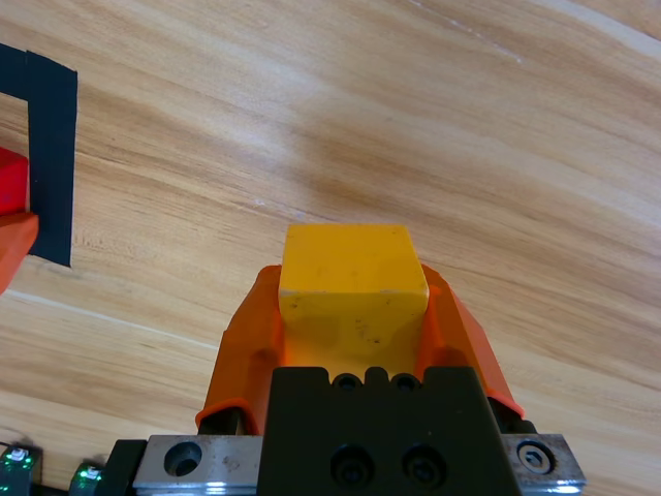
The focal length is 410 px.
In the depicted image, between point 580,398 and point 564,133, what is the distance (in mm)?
179

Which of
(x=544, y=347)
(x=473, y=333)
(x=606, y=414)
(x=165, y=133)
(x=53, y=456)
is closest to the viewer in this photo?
(x=473, y=333)

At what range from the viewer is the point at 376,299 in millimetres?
112

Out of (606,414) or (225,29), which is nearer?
(225,29)

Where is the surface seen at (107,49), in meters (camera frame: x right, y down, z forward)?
(-0.089, -0.083, 0.160)

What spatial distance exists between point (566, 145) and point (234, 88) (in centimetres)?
14.5

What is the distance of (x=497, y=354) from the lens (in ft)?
0.790

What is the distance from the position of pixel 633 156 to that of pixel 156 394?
0.297m

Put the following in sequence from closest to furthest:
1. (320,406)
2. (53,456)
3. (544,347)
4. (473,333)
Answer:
1. (320,406)
2. (473,333)
3. (544,347)
4. (53,456)

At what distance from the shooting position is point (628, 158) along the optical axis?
0.179m

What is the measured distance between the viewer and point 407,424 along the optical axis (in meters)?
0.070

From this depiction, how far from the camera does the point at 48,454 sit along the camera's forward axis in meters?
0.303

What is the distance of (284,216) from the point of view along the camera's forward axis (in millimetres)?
197

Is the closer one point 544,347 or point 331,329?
point 331,329

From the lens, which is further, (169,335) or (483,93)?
(169,335)

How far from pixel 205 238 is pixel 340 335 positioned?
112 mm

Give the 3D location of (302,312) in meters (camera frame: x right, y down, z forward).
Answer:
(-0.008, 0.016, 0.115)

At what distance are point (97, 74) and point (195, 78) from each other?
0.041 m

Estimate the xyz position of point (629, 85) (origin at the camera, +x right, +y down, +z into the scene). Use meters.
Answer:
(0.122, -0.070, 0.163)

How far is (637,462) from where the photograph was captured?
0.962 ft

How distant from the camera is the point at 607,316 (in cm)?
22.5

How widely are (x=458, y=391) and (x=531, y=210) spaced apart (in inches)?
5.70

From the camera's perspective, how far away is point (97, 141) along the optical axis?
179 millimetres
